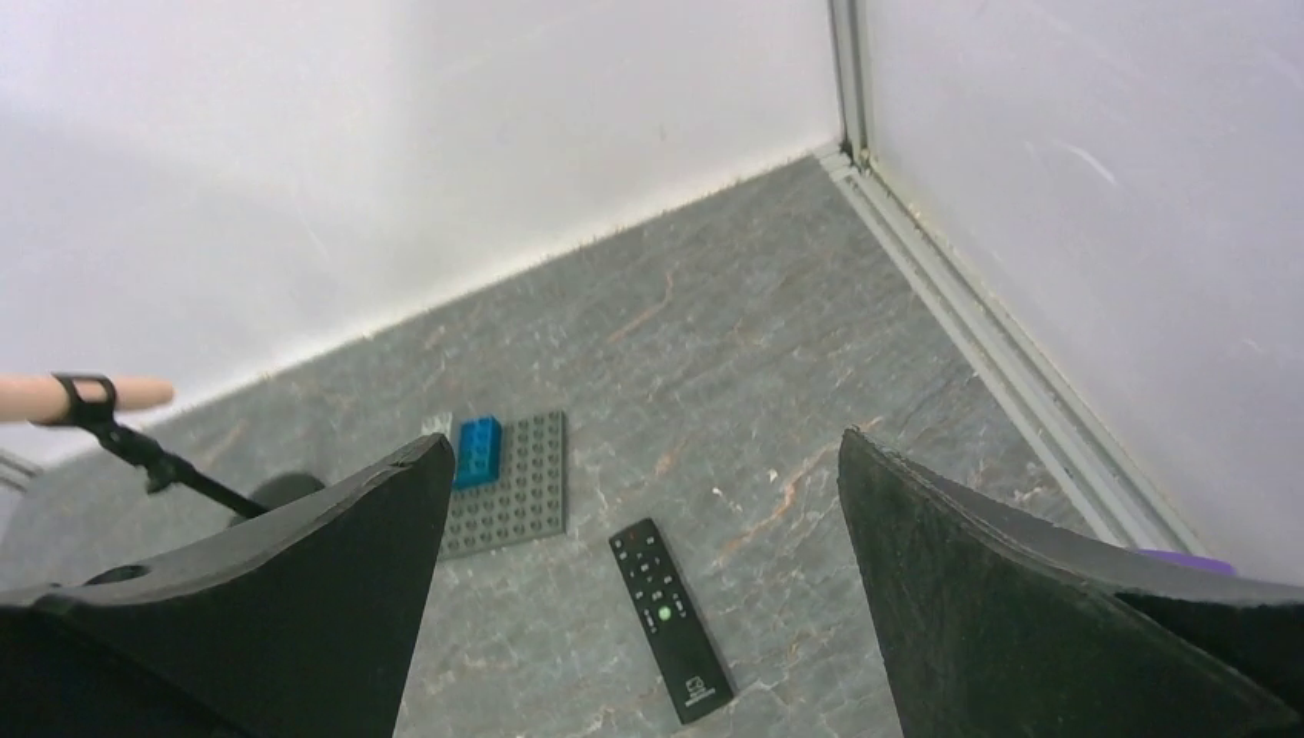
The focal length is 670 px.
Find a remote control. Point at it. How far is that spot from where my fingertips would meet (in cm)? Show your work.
Where the fingertips would meet: pixel (642, 447), depth ≈ 14.9 cm
Remote control: pixel (691, 668), depth ≈ 46.3 cm
Ahead = object depth - fingertip depth = 46.3 - 14.9 = 31.4 cm
Right of the fingertips ≈ 3.1 cm
Down from the fingertips ≈ 19.1 cm
Total distance = sqrt(ahead^2 + right^2 + down^2) = sqrt(31.4^2 + 3.1^2 + 19.1^2) = 36.9 cm
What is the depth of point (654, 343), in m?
0.67
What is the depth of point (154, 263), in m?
0.74
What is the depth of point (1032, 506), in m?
0.46
